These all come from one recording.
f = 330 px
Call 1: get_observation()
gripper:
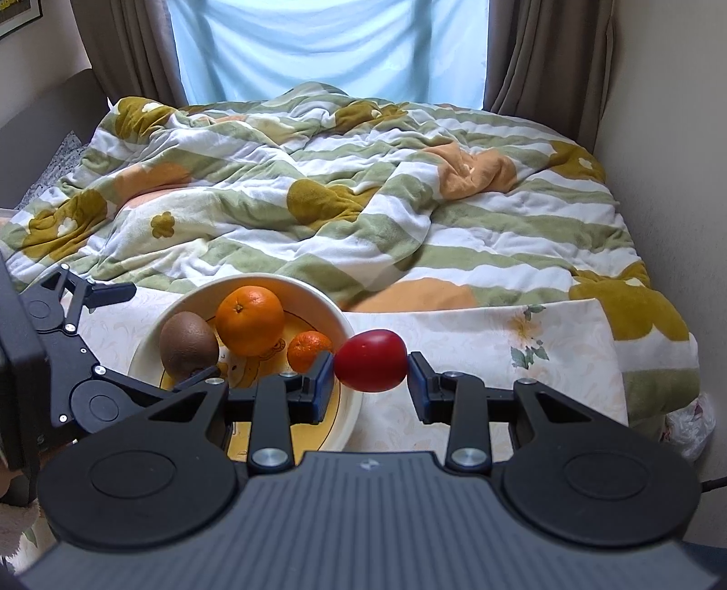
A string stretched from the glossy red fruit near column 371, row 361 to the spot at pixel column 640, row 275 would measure 58 centimetres.
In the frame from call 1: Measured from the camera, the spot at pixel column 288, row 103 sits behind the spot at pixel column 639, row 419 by 65 centimetres.
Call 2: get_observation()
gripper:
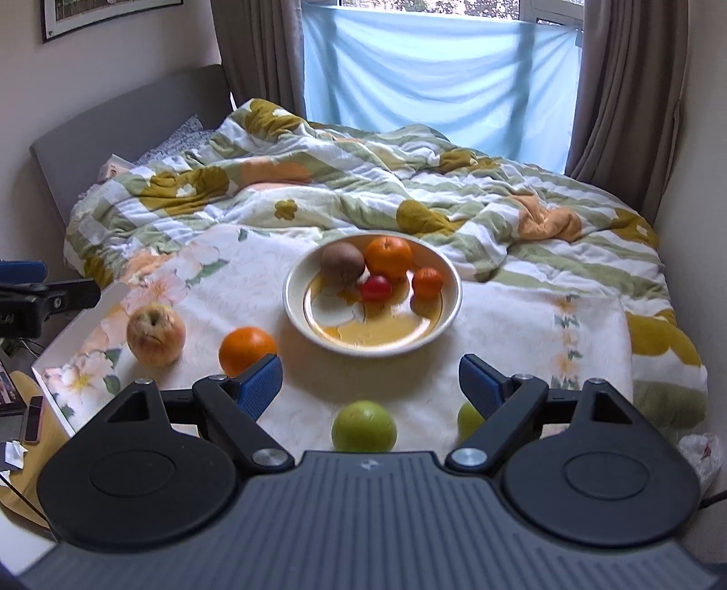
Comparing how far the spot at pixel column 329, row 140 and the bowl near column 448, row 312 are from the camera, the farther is the spot at pixel column 329, row 140.
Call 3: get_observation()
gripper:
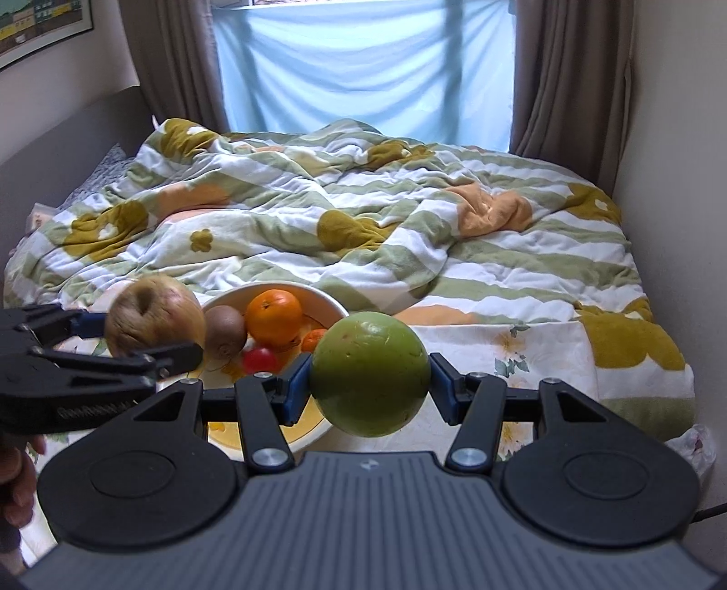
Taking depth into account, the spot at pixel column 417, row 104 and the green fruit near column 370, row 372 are 139 centimetres apart.
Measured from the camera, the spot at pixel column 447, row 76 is 115 centimetres away.
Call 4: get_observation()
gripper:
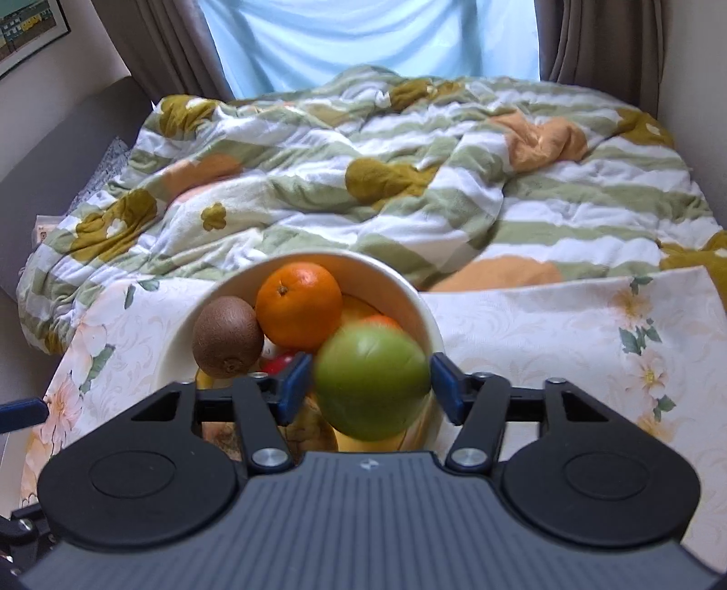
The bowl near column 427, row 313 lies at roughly 19 centimetres from the camera.
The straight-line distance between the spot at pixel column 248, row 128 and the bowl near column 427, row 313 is 76 centimetres.
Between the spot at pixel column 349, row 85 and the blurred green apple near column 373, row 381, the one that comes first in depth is the blurred green apple near column 373, row 381.
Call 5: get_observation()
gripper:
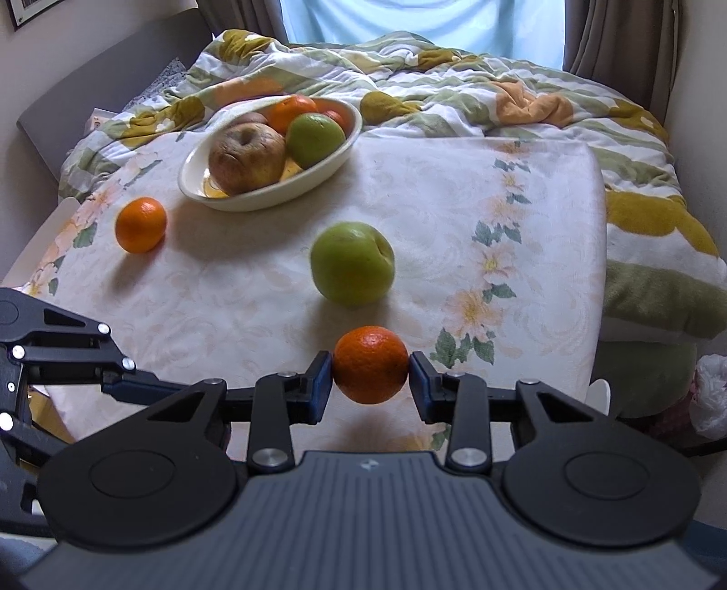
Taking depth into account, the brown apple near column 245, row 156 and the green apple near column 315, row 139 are 6 centimetres apart.
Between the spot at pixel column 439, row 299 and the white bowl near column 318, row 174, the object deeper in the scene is the white bowl near column 318, row 174.
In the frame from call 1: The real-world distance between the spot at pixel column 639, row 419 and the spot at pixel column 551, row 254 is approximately 34 centimetres.
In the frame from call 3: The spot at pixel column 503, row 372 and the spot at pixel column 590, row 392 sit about 9 centimetres from each other.
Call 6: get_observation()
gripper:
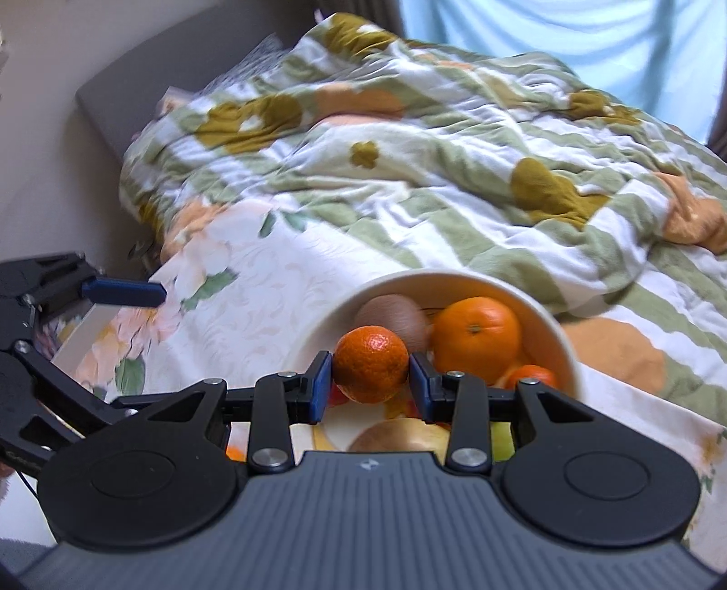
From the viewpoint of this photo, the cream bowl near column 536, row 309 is 20 centimetres away.
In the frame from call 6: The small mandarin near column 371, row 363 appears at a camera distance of 13 centimetres.
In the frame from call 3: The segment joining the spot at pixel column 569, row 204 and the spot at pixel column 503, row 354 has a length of 71 centimetres.
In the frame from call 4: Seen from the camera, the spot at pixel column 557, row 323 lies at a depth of 20 centimetres.
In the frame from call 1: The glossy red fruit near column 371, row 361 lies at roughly 13 centimetres from the camera.
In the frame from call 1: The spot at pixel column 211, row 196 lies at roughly 66 centimetres from the camera.
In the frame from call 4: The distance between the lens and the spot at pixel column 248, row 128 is 74 centimetres.
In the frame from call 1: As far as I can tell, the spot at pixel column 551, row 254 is 57 centimetres from the camera.
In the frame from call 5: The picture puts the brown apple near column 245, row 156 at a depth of 25 centimetres.
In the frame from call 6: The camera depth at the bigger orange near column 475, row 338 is 19 centimetres.
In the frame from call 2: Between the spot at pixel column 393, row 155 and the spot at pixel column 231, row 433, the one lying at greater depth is the spot at pixel column 393, row 155.
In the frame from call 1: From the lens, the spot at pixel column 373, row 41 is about 107 centimetres away.
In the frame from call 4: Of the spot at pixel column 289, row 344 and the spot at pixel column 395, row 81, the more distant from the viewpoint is the spot at pixel column 395, row 81.
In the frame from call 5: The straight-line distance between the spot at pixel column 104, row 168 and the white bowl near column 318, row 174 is 101 centimetres.
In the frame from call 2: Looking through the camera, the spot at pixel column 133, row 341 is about 28 centimetres away.
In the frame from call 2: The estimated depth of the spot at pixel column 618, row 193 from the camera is 109 centimetres.
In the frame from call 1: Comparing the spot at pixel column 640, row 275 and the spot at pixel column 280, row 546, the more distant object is the spot at pixel column 640, row 275.
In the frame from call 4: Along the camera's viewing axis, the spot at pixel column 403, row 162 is 68 centimetres out.
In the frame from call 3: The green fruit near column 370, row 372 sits 11 centimetres from the camera.
